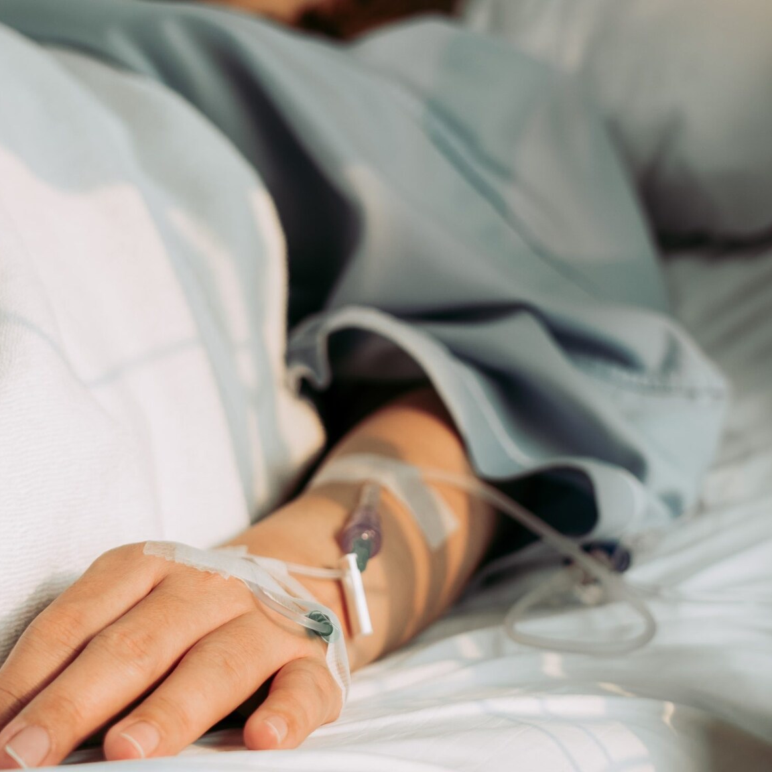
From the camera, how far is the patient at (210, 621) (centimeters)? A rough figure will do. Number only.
68

